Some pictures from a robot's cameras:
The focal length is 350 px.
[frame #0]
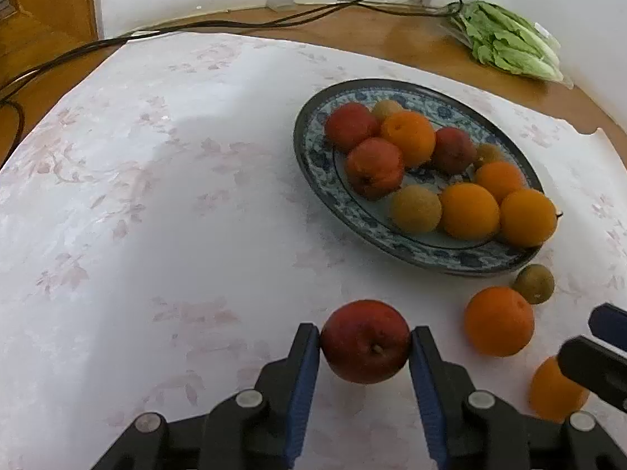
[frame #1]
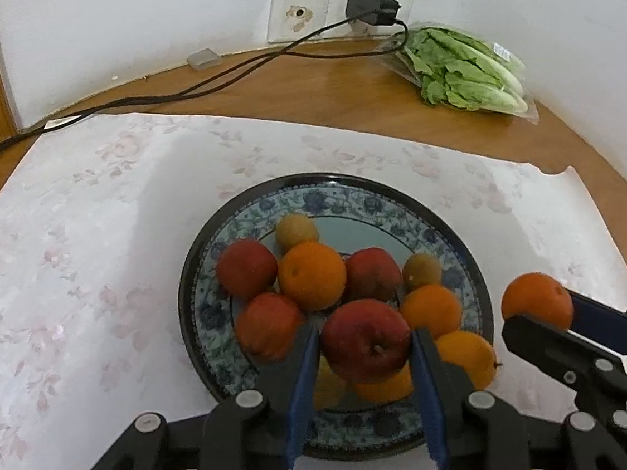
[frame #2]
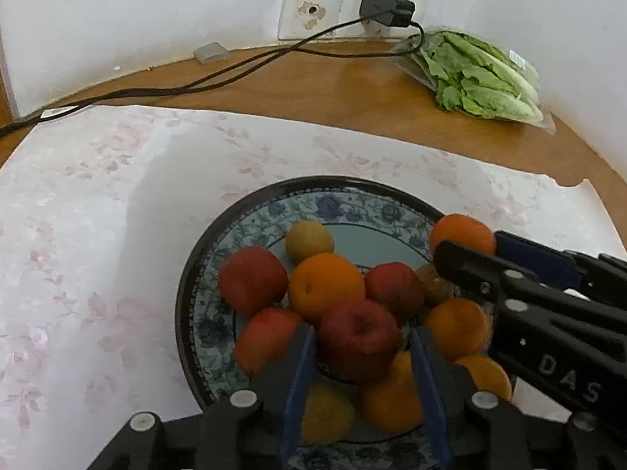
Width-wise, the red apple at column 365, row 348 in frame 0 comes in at 0.030 m.
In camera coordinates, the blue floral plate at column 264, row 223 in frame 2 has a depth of 0.185 m.
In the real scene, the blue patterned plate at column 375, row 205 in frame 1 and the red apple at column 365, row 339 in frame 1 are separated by 0.140 m, point to point.
